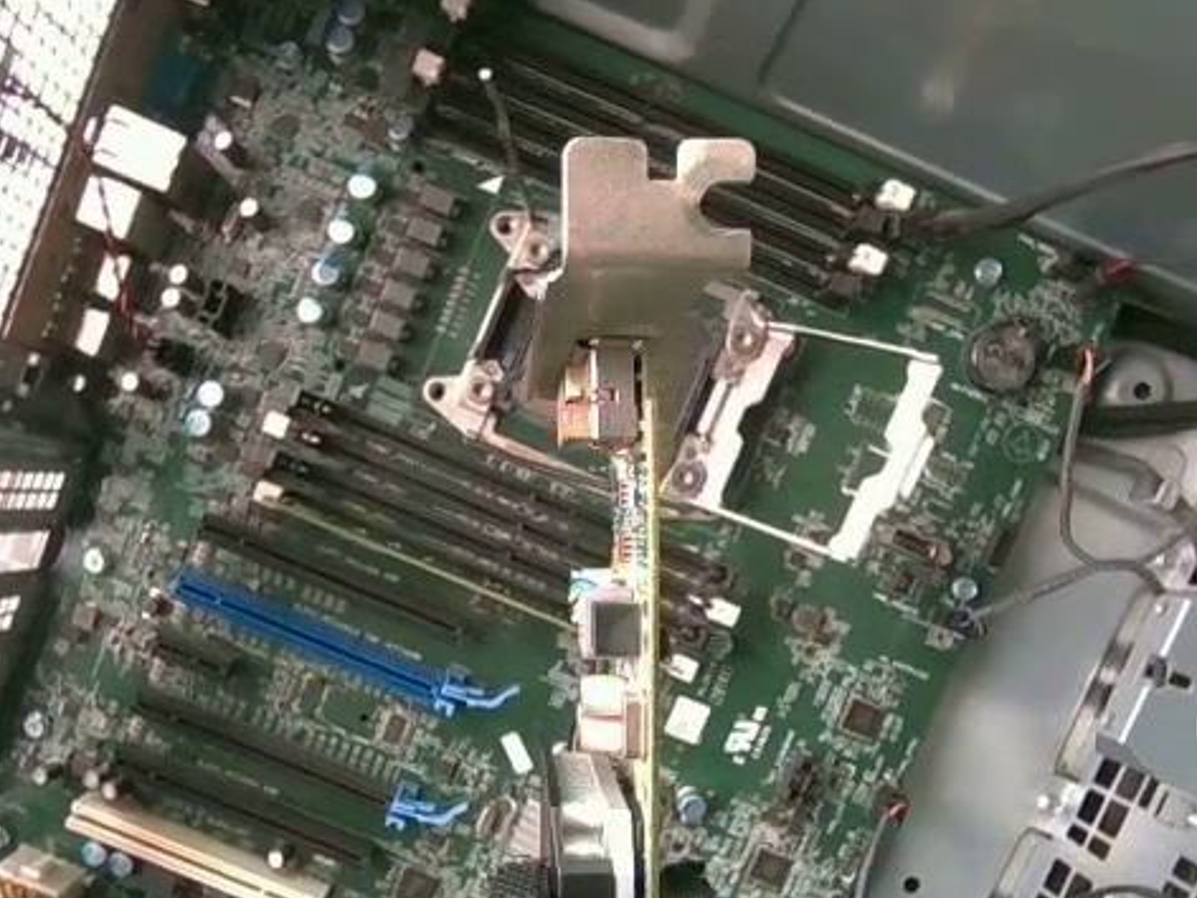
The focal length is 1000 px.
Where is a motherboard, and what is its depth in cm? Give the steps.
Pixel: (303, 696)
Edge pixels: (113, 385), (938, 699)
Apparent size = √((938 - 113)² + (699 - 385)²) = 883 px
True size ≈ 28.3 cm
Distance from the camera = focal length × true size / apparent size = 1000 × 28.3 / 883 = 32.0 cm
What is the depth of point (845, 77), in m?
0.277
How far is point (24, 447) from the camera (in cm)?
28.6
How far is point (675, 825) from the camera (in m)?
0.333
